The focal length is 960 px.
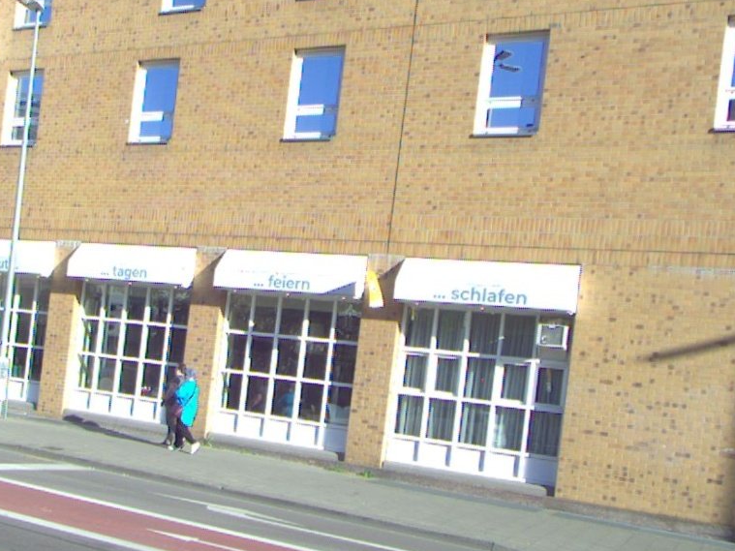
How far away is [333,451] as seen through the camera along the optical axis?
1837cm

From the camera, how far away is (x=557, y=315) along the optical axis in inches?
674

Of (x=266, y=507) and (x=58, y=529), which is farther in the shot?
(x=266, y=507)

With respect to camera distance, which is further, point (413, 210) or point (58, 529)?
point (413, 210)

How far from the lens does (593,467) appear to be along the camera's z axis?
16424mm

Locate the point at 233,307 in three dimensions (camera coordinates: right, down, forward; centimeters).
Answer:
(-281, 62, 1994)

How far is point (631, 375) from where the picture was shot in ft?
53.9

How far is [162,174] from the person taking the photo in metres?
20.6

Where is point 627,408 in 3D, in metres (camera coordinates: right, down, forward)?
(4.18, 2.11, 16.35)

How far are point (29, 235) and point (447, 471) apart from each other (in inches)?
439

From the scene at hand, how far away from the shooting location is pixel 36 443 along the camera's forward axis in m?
15.8

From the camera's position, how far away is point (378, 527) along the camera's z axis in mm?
12661

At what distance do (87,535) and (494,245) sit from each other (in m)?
10.7

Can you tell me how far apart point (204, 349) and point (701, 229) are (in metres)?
9.35

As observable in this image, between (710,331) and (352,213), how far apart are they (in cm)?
656

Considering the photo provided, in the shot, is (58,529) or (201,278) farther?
(201,278)

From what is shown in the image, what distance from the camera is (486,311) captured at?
58.0 ft

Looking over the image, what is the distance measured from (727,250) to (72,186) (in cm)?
1349

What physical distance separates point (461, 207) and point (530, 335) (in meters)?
2.51

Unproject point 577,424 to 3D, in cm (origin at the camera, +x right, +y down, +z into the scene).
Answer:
(344, 243, 1660)

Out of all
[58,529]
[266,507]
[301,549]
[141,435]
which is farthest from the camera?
[141,435]

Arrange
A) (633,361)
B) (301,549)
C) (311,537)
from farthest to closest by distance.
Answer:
(633,361) > (311,537) > (301,549)

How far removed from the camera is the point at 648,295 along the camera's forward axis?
16.6m
